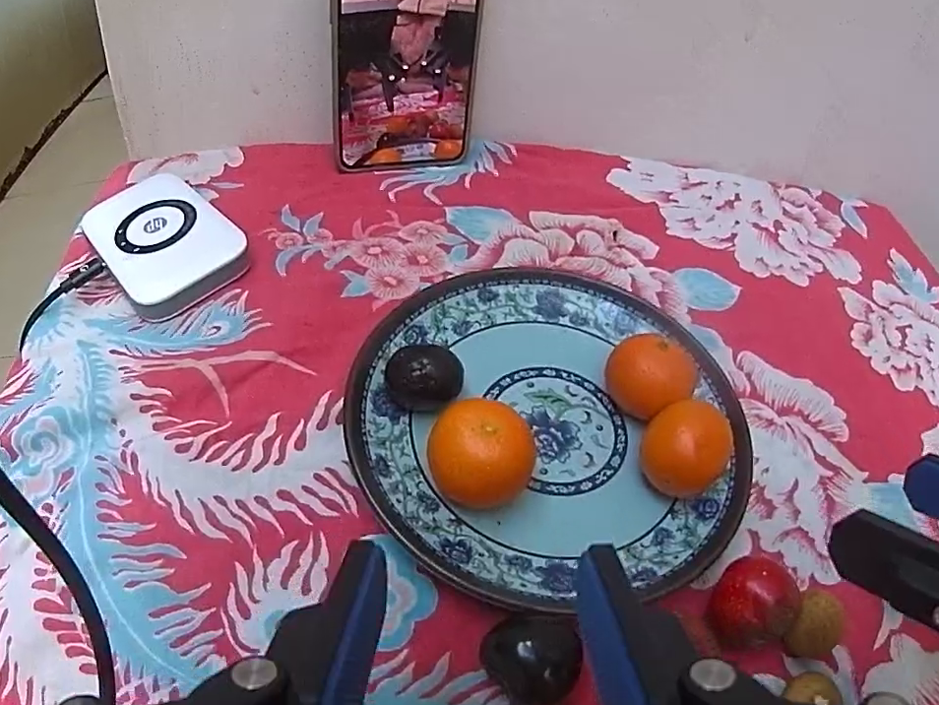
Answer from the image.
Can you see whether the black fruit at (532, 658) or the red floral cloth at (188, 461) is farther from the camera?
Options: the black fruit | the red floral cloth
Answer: the red floral cloth
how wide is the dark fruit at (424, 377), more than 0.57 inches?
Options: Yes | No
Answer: Yes
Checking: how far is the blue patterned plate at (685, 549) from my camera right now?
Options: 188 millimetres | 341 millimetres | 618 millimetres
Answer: 188 millimetres
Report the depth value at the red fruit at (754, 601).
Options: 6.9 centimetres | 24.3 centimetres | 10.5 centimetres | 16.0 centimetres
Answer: 16.0 centimetres
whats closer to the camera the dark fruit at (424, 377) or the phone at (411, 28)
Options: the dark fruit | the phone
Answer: the dark fruit
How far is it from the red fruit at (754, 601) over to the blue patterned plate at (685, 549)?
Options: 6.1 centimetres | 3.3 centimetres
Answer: 3.3 centimetres
